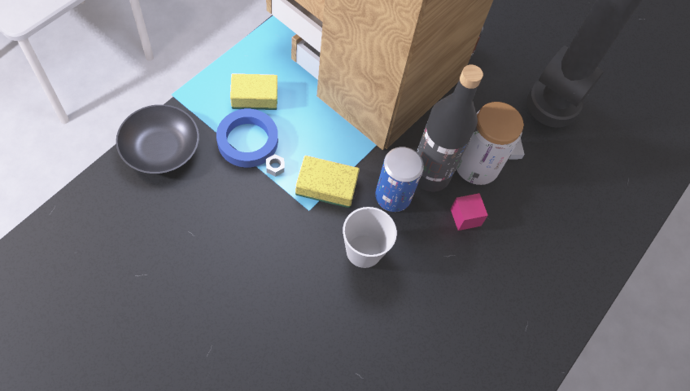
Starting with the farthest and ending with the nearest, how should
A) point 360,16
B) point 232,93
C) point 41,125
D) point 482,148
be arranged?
point 41,125 > point 232,93 > point 482,148 > point 360,16

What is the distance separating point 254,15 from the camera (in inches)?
100.74

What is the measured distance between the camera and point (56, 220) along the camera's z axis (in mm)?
1122

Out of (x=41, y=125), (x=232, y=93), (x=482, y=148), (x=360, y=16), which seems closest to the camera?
(x=360, y=16)

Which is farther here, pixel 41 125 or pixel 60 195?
pixel 41 125

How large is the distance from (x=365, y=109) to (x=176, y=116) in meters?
0.346

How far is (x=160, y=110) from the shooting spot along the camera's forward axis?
3.973 ft

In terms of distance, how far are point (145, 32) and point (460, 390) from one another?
1.747m

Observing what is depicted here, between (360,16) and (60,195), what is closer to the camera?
(360,16)

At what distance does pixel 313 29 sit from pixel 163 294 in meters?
0.522

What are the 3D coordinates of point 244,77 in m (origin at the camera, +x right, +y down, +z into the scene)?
(-0.188, -0.220, 1.239)

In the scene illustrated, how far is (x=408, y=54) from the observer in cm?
99.2

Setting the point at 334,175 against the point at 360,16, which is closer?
the point at 360,16

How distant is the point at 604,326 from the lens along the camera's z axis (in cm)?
210.7

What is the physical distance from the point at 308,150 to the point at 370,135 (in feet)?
0.388

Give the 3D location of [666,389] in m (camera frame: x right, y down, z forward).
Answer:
(0.986, 0.594, 2.031)

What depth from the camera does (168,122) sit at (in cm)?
121.7

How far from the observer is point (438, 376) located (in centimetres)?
105.8

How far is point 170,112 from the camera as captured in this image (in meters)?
1.212

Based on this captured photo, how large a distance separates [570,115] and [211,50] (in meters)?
1.559

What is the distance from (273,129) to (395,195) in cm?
26.2

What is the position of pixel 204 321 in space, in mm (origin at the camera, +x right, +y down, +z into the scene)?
(-226, 202, 1066)

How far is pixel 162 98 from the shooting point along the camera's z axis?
2349mm
